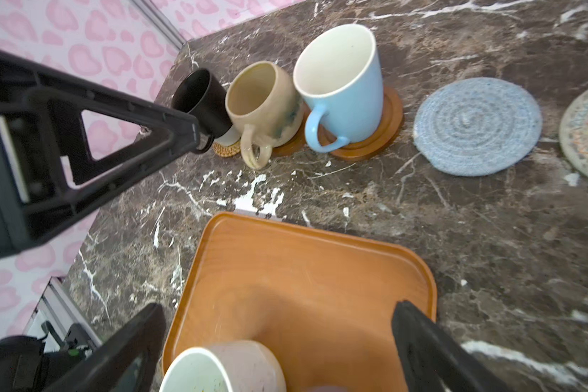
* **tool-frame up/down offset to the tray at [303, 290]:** 14.5 cm down.
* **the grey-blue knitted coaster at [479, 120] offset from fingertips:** 21.1 cm to the right, 2.6 cm up, 18.1 cm forward.
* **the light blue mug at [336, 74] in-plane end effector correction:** 7.6 cm to the right, 6.1 cm up.
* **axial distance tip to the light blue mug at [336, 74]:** 24.6 cm.
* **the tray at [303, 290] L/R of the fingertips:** Right.
